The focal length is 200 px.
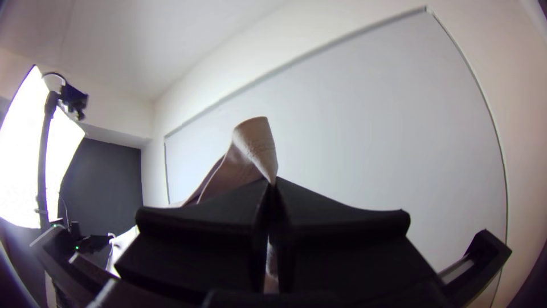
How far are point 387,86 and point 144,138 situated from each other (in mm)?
1789

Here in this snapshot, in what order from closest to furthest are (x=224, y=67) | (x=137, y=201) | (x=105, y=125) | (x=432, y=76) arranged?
(x=432, y=76), (x=224, y=67), (x=105, y=125), (x=137, y=201)

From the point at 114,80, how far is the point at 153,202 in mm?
1079

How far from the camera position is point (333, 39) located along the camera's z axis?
72.2 cm

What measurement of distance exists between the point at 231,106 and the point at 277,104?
276 mm

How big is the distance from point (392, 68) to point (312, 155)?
0.45m

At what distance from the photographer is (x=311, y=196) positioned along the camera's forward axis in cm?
6.9

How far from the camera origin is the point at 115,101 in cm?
129.3

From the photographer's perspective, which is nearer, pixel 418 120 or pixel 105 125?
pixel 418 120

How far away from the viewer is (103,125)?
3.848 feet

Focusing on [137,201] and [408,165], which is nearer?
[408,165]

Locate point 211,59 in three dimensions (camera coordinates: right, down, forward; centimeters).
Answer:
(-38.9, -45.3, 115.6)

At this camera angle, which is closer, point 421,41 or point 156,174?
point 421,41

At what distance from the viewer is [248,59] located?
96.8 cm

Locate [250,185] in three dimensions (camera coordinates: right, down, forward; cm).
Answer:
(-1.0, 2.5, 8.5)

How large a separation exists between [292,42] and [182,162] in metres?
0.95

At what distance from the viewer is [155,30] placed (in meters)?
0.90

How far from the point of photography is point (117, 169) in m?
1.44

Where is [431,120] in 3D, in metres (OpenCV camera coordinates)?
(0.542, -0.035, 0.504)

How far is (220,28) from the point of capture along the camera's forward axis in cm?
99.7

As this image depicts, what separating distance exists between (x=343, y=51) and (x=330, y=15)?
0.647ft

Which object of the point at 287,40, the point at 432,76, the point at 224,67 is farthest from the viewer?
the point at 224,67

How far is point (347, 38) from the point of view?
70.0 centimetres
